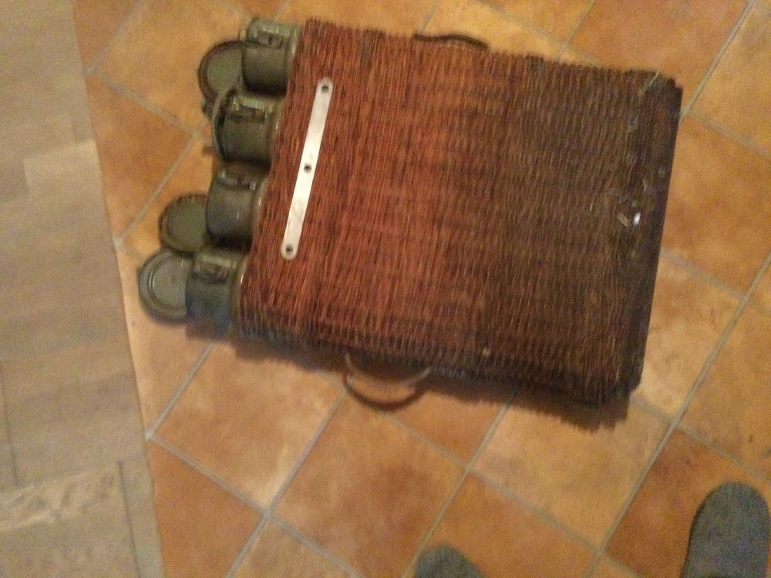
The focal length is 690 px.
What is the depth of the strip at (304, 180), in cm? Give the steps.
Edges: (327, 78), (286, 259)
Actual size ≈ 24.5 cm
Size in pixels = √((327 - 286)² + (259 - 78)²) = 186 px
Depth = focal length · actual size / size in pixels = 690 · 24.5 / 186 = 90.9 cm
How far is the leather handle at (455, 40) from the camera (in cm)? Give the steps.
Edges: (413, 34), (488, 45)
Actual size ≈ 10.6 cm
Size in pixels = √((488 - 413)² + (45 - 34)²) = 76 px
Depth = focal length · actual size / size in pixels = 690 · 10.6 / 76 = 96.2 cm
